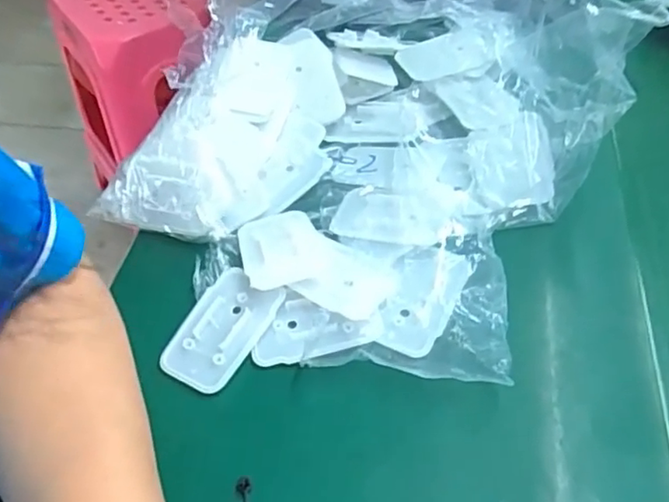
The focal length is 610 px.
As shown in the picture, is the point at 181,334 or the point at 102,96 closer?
the point at 181,334

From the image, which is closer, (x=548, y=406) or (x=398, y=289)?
(x=548, y=406)

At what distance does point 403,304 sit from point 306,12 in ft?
0.772

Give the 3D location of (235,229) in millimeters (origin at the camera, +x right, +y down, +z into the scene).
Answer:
(-60, -13, 369)

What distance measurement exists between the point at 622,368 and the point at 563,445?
2.26 inches

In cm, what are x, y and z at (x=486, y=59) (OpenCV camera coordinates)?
(10.7, -13.6, 43.5)

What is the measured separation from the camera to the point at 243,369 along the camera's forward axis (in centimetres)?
31.6

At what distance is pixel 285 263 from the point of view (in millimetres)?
346

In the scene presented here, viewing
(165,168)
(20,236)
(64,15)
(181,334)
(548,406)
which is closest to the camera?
(20,236)

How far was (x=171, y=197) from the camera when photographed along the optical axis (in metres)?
0.373

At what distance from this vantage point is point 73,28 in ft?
3.304

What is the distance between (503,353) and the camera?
28.9 cm

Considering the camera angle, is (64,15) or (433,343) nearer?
(433,343)

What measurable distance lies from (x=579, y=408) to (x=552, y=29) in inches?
8.79

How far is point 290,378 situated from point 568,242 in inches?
6.96

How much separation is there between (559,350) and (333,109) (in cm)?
22.0

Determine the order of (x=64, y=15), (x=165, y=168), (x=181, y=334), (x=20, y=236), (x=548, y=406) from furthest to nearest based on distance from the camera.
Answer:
(x=64, y=15), (x=165, y=168), (x=181, y=334), (x=548, y=406), (x=20, y=236)

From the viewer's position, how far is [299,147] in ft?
1.309

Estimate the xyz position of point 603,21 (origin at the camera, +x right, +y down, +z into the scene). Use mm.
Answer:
(150, -128, 343)

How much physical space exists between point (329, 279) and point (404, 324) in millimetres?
47

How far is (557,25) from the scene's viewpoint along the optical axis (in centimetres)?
36.8

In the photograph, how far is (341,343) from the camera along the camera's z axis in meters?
0.316

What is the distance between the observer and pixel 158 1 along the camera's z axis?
1.018 meters
